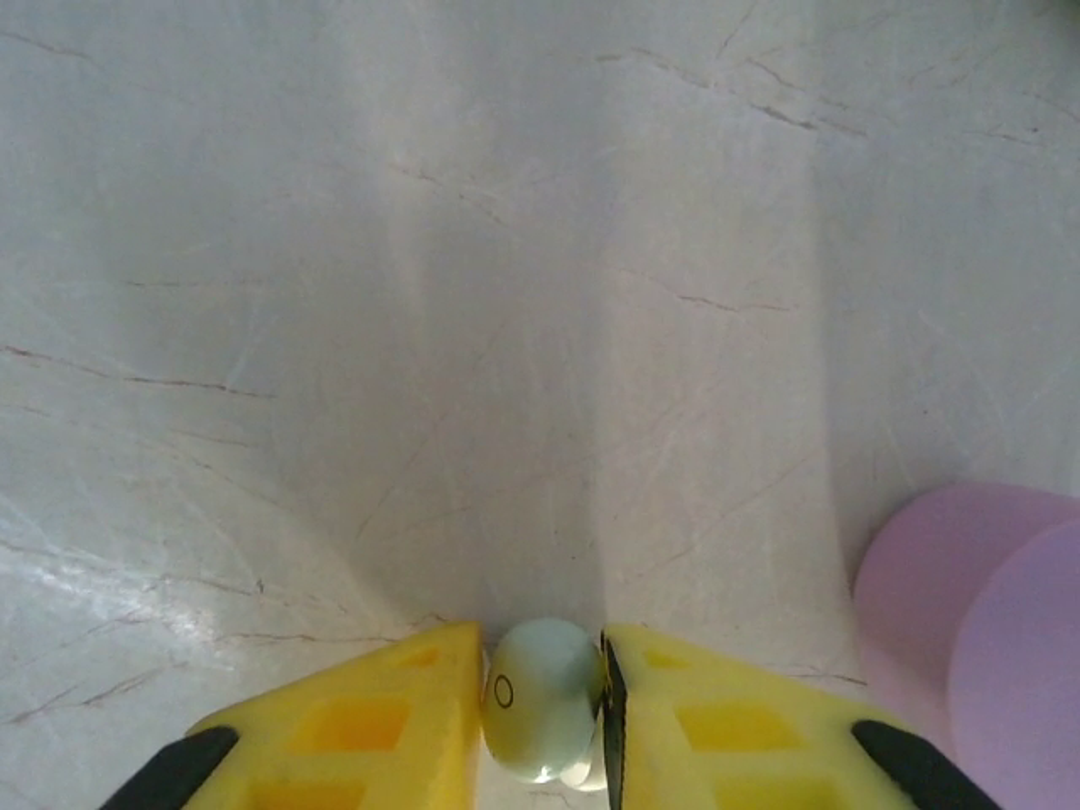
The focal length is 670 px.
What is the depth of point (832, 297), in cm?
9.7
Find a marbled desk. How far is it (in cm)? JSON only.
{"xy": [507, 253], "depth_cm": 8.7}
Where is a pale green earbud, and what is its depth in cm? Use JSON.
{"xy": [540, 709], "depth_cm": 8.4}
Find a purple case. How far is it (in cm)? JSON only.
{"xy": [988, 608], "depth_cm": 8.1}
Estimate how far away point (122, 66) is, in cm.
7.5
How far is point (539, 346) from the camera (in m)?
0.090
